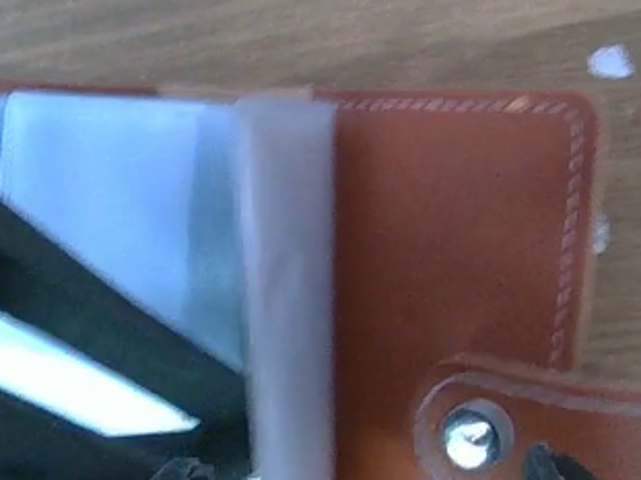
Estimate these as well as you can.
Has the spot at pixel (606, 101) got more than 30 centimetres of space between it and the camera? No.
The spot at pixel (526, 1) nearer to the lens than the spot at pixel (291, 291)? No.
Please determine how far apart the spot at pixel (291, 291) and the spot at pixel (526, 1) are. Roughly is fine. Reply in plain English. The distance is about 7 centimetres.
